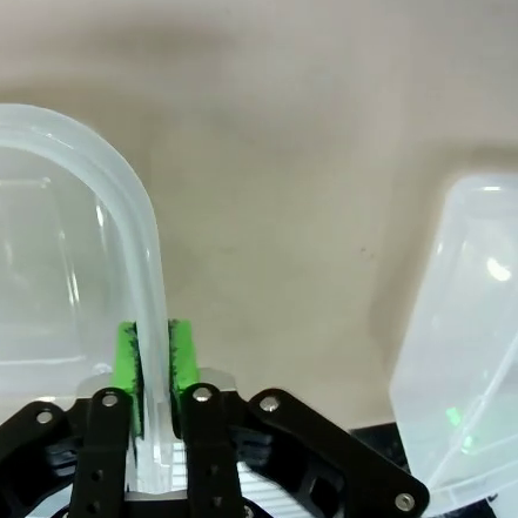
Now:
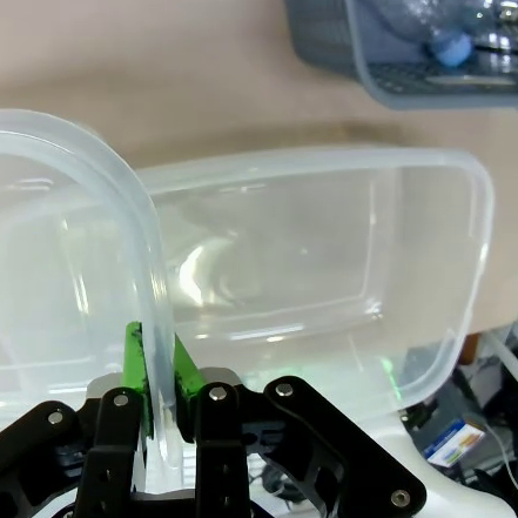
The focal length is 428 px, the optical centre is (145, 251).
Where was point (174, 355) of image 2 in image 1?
moved
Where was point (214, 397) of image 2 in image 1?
on the gripper
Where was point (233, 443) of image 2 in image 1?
on the gripper
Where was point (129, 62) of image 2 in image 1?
out of view
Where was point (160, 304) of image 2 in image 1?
moved
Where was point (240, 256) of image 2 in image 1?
out of view
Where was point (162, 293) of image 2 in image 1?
moved
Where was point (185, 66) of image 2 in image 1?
out of view
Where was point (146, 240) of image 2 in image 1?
moved
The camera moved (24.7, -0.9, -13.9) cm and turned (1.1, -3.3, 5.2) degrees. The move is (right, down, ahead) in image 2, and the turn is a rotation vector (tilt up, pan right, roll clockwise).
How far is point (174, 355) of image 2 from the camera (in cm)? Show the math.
In image 1: it moved, so can't triangulate
Estimated depth ≈ 13.4 cm
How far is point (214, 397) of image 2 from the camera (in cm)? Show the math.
In image 1: it moves with the camera, so can't triangulate
Estimated depth ≈ 11.2 cm
